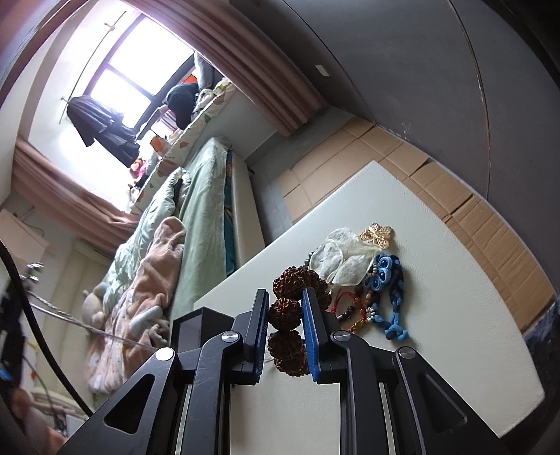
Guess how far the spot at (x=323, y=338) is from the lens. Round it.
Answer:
roughly 7 centimetres
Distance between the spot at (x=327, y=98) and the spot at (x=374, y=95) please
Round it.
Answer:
roughly 77 centimetres
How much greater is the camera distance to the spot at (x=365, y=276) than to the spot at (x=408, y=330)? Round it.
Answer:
roughly 5 centimetres
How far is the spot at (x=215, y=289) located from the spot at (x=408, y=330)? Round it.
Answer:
roughly 34 centimetres
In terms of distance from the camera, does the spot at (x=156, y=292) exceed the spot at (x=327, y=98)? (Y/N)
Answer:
N
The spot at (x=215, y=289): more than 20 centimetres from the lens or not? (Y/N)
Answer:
Y
